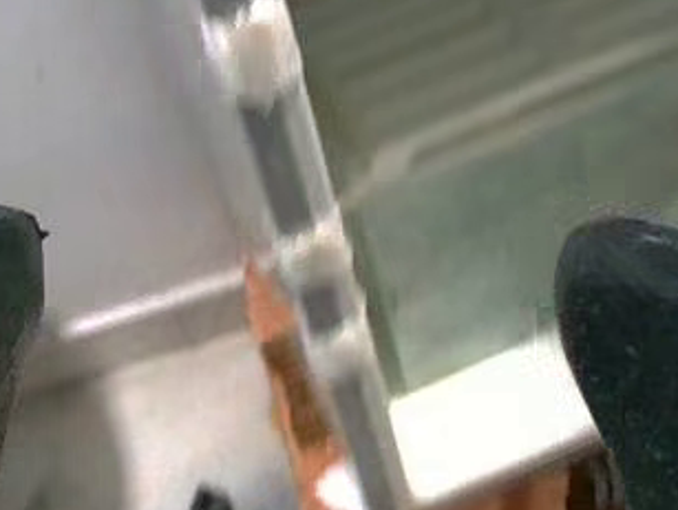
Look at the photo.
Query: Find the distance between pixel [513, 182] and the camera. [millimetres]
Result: About 614 millimetres.
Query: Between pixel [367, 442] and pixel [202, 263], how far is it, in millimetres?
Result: About 483 millimetres.
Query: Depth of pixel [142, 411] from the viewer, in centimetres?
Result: About 105.7 centimetres.
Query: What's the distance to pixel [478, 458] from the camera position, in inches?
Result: About 27.0 inches.
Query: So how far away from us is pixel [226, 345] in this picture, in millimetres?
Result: About 1104 millimetres.
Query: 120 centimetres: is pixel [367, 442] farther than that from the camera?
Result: No.
